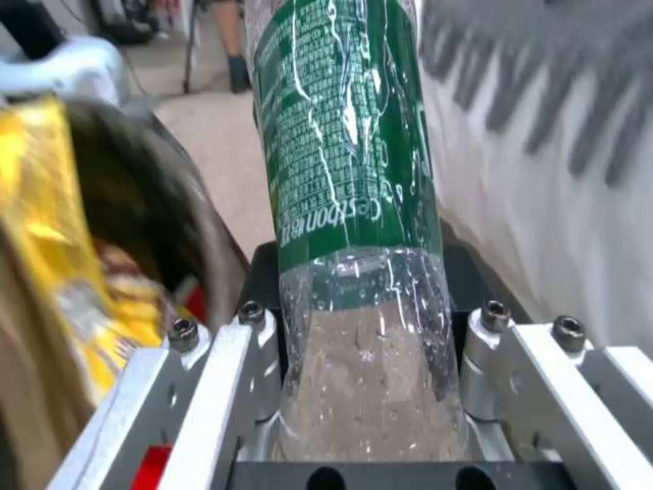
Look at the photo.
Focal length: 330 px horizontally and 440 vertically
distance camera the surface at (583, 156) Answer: 0.343 metres
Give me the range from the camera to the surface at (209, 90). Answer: 1.889 metres
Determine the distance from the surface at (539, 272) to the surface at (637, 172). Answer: 0.138 metres
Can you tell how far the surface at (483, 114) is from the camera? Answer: 0.491 metres
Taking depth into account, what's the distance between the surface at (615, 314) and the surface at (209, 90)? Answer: 1.970 metres
